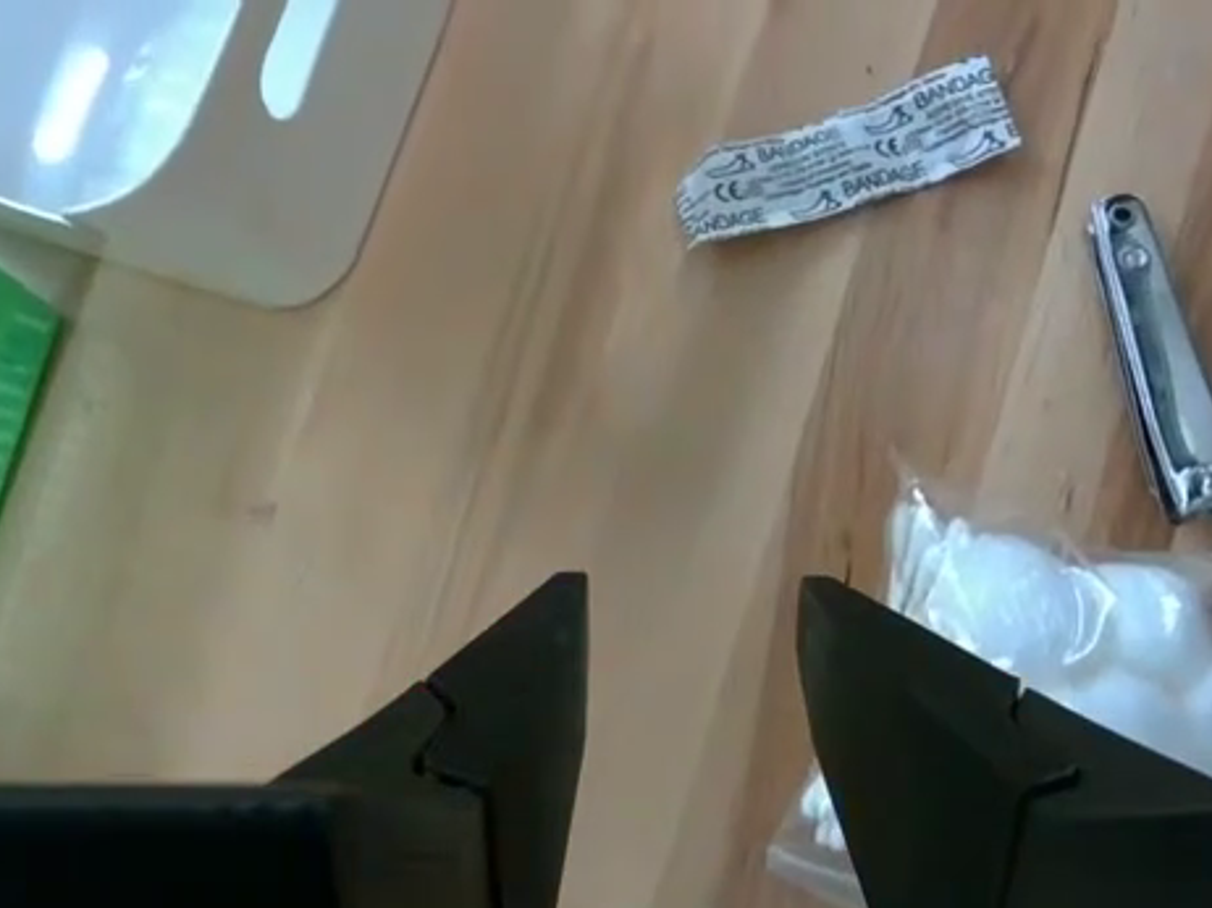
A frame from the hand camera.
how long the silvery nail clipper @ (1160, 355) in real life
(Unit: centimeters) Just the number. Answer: 7.8
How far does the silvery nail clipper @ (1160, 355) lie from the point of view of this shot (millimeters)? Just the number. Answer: 193
